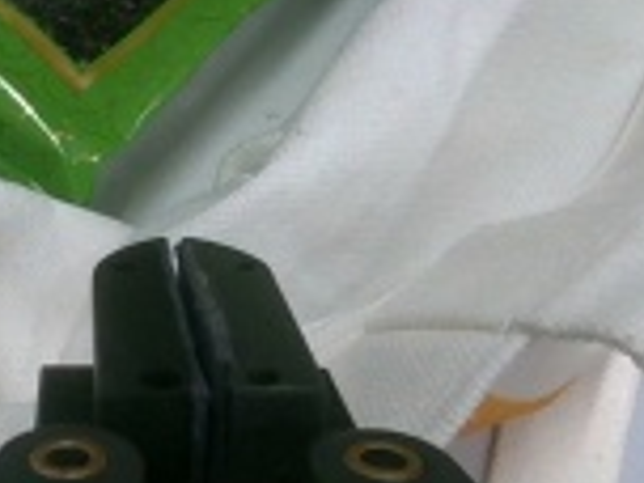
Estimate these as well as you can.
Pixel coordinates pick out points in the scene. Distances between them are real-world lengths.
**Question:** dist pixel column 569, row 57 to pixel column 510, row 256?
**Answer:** 0.073 m.

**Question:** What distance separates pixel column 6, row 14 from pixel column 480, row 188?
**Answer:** 0.088 m.

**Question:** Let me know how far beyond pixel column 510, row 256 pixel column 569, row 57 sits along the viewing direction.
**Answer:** 0.060 m.

